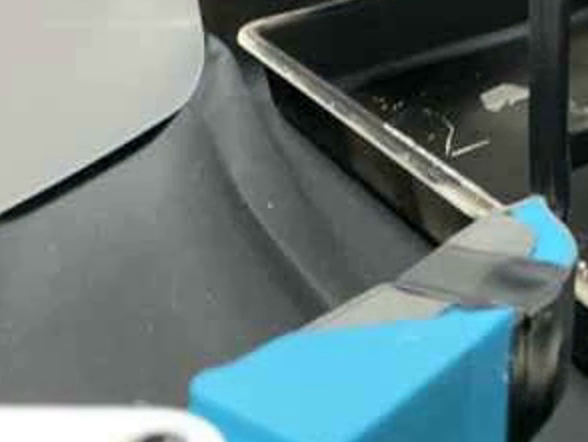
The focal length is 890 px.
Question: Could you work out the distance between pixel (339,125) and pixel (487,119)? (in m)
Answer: Best guess: 0.089 m.

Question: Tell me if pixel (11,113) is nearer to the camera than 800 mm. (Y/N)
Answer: Y

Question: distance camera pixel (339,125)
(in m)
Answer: Maybe 0.384 m.

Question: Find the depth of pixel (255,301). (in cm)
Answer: The camera is 32.6 cm from pixel (255,301).

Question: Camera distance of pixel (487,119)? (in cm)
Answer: Pixel (487,119) sits about 43.0 cm away.

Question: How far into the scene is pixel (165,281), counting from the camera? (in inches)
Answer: That's 13.6 in.

